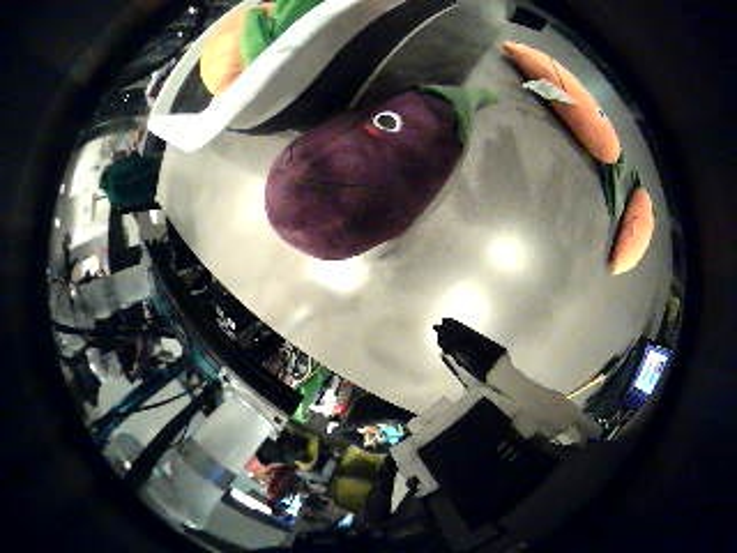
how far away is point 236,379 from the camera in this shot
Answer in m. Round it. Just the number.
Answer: 0.20
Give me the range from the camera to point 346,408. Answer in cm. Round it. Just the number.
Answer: 104
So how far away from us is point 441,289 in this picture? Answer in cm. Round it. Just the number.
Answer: 15
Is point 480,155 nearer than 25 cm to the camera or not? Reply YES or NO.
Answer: YES.
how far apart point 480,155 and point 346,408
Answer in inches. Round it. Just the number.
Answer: 57
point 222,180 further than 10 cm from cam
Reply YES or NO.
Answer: YES.
